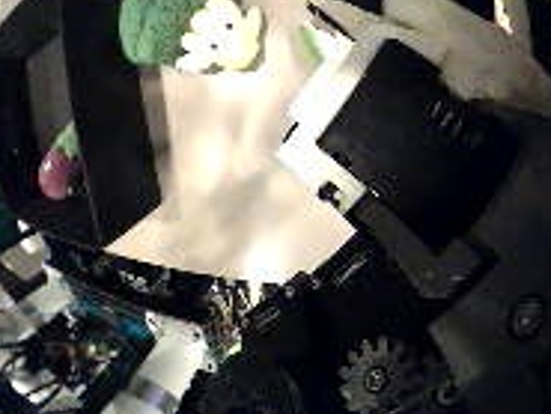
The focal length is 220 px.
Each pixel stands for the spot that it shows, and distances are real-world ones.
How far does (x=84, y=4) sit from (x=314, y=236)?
1.457 ft

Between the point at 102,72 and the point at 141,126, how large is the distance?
0.337 ft

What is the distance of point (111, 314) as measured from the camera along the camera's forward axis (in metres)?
0.486

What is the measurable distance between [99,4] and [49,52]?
271 millimetres

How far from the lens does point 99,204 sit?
0.220m

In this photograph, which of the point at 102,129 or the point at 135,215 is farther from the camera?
the point at 135,215

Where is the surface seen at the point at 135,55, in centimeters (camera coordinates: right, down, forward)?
(-14.7, -15.7, 17.1)

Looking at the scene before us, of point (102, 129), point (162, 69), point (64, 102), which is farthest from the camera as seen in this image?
point (64, 102)

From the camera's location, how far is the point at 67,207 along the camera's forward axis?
34.4 cm

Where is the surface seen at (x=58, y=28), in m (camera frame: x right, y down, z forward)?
(-0.400, -0.309, 0.196)

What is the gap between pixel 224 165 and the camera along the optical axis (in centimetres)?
31.1

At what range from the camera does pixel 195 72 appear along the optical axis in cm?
25.3

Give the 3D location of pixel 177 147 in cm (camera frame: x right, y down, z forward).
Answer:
(-14.7, -8.6, 30.9)

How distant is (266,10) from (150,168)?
0.288 m

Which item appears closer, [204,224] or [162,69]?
[162,69]

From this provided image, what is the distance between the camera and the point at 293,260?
1.212 ft

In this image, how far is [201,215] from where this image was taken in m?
0.360

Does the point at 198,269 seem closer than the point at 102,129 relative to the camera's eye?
No

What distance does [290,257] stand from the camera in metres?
0.367

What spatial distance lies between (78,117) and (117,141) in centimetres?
6.9

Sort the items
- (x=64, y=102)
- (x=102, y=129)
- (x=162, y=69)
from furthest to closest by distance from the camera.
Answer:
(x=64, y=102)
(x=162, y=69)
(x=102, y=129)

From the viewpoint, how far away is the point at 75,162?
30.0 cm

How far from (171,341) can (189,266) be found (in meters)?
0.176
